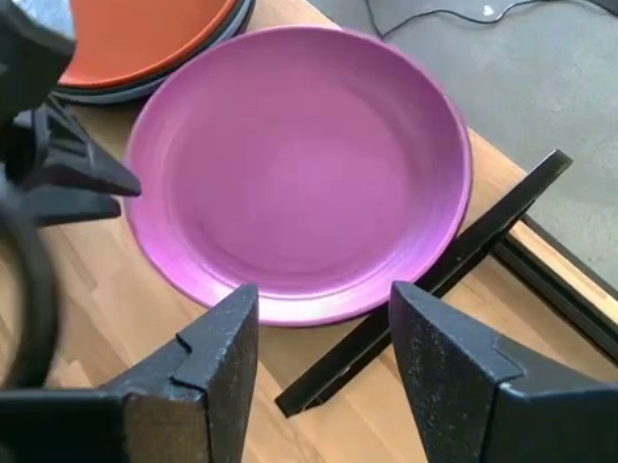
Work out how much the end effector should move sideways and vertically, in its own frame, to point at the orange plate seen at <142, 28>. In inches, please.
Left: 4.5 inches, up: 3.3 inches.

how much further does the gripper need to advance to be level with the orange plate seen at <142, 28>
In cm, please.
24.3 centimeters.

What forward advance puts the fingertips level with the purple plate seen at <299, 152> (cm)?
16.6 centimeters.

